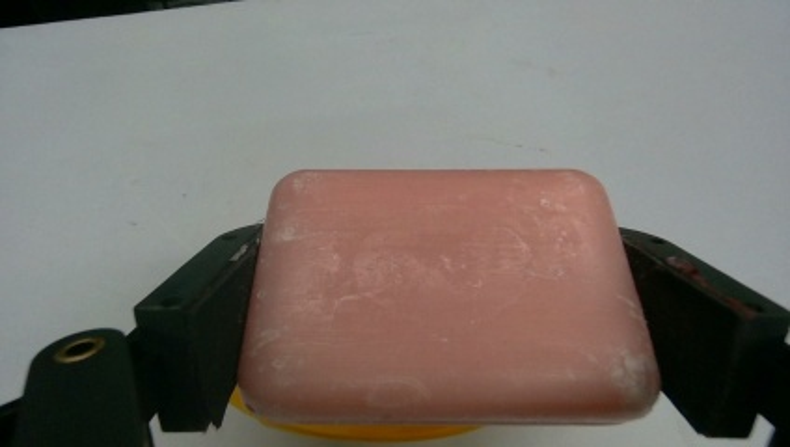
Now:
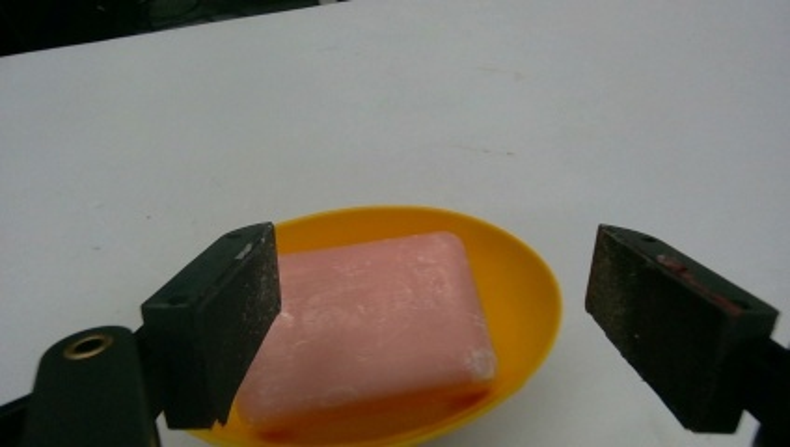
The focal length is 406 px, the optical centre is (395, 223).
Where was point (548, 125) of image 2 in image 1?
[581, 122]
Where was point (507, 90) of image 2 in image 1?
[540, 85]
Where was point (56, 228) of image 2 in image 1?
[94, 201]
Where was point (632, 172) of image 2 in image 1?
[663, 173]
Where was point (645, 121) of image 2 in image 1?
[677, 123]
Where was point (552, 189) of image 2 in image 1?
hidden
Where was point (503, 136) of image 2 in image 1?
[536, 131]
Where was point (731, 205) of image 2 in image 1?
[761, 211]
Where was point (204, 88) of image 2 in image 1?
[237, 68]
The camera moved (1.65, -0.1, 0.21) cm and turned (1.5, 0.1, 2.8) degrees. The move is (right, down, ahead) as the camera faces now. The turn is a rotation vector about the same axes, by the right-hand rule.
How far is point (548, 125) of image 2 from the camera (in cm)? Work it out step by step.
Same point in image 1: (581, 122)
Lens distortion: small
Without the rotation = (581, 122) rotated by (-1.5, -0.1, -2.8) degrees = (574, 124)
Parallax in x = 574 - 548 = 26 px
Pixels from centre = 574 - 395 = 179 px
Depth = (focal length × move right - pixels from centre × move ahead) / parallax = (406 × 1.65 - 179 × 0.21) / 26 = (669.9 - 37.59) / 26 = 632.31 / 26 = 24.3 cm
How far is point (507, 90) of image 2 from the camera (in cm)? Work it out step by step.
Same point in image 1: (540, 85)
Lens distortion: small
Without the rotation = (540, 85) rotated by (-1.5, -0.1, -2.8) degrees = (531, 90)
Parallax in x = 531 - 507 = 24 px
Pixels from centre = 531 - 395 = 136 px
Depth = (focal length × move right - pixels from centre × move ahead) / parallax = (406 × 1.65 - 136 × 0.21) / 24 = (669.9 - 28.56) / 24 = 641.34 / 24 = 26.7 cm
